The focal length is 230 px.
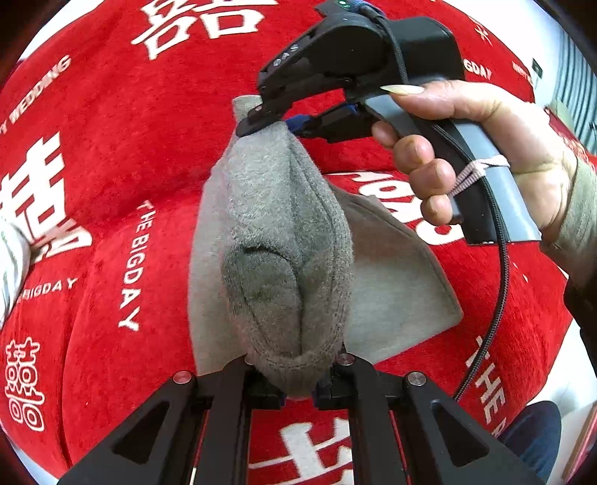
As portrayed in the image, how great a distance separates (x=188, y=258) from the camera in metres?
0.282

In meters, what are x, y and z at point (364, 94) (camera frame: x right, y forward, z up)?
(0.041, 0.116, 0.102)

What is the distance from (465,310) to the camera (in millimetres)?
218

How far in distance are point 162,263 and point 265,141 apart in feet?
0.741

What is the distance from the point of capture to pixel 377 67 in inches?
3.55

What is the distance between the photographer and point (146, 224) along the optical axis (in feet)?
1.169

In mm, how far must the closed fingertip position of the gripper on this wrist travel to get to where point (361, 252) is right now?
152

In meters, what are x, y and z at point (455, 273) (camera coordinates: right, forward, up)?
(0.205, 0.254, -0.024)

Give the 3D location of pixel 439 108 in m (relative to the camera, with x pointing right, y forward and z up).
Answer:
(0.065, 0.077, 0.069)

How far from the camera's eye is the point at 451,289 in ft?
0.672

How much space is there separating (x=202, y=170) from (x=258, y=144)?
9.21 inches

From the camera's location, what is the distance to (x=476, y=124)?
0.260 ft

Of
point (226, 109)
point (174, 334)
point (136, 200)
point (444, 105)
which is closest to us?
point (444, 105)

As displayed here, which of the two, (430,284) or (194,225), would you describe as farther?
(194,225)

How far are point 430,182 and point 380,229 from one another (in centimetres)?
18.9

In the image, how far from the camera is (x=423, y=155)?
9.4 centimetres

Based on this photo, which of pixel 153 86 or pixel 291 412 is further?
pixel 153 86

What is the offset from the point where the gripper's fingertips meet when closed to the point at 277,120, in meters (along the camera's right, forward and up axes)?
(-0.019, 0.033, 0.144)

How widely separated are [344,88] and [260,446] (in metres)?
0.276

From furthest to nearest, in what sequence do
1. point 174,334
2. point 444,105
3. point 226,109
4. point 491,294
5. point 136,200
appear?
point 136,200 → point 226,109 → point 491,294 → point 174,334 → point 444,105

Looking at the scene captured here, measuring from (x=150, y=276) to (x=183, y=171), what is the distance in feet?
0.593

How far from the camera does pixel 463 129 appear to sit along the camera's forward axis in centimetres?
8.2

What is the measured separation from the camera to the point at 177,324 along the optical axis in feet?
0.695

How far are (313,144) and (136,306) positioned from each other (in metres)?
0.364

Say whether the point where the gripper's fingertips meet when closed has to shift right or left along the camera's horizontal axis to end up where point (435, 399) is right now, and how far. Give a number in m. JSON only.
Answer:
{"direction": "right", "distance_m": 0.043}

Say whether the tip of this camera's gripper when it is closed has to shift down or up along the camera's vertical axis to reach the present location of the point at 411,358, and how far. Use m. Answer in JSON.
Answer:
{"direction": "down", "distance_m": 0.064}

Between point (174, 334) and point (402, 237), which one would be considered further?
point (402, 237)
